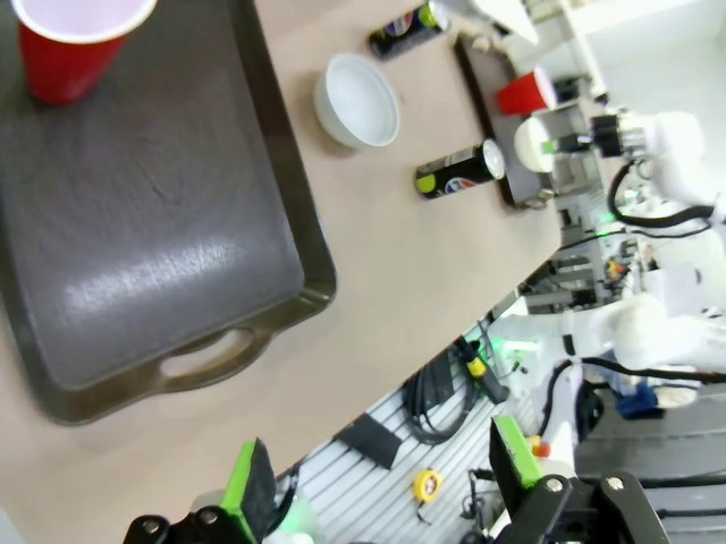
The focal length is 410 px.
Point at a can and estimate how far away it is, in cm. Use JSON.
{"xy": [478, 164], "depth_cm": 48.0}
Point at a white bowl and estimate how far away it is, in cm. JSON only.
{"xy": [356, 107], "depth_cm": 47.1}
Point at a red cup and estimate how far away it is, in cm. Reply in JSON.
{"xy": [530, 93], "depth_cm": 75.2}
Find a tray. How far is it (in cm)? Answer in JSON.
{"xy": [160, 229], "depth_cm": 29.6}
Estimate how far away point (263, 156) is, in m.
0.375
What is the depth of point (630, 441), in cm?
320.8
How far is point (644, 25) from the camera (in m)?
2.922
